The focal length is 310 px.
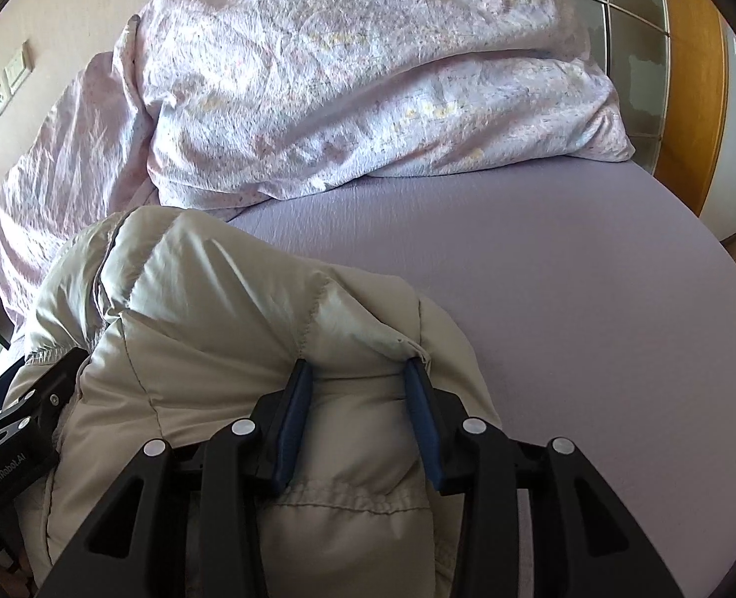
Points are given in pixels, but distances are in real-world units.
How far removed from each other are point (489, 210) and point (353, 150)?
0.145m

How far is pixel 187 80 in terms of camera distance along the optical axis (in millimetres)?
225

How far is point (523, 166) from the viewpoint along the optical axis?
10.53 inches

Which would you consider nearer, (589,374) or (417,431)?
(417,431)

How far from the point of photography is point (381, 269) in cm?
21.1

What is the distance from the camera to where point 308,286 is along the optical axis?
0.372 feet

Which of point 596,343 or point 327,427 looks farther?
point 596,343

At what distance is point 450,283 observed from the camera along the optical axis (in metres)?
0.191

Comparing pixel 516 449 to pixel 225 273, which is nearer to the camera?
pixel 516 449

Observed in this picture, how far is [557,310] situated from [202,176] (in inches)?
13.01

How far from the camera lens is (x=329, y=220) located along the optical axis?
0.864ft

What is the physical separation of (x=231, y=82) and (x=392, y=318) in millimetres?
289

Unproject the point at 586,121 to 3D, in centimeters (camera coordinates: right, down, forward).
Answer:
(24.4, -19.3, 23.0)

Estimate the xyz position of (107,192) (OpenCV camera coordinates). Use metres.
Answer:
(-0.318, -0.130, 0.256)

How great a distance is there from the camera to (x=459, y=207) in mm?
241

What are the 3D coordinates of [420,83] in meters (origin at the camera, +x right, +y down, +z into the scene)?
(0.051, -0.203, 0.234)

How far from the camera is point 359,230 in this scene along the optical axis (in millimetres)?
246

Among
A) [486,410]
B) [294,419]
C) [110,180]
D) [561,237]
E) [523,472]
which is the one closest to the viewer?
[523,472]

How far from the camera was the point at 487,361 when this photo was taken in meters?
0.152

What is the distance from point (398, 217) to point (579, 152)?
0.238 m

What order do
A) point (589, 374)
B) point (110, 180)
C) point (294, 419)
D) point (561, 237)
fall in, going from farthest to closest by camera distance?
1. point (110, 180)
2. point (561, 237)
3. point (589, 374)
4. point (294, 419)

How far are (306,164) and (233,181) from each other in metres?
0.077

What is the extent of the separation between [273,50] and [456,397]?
0.308m
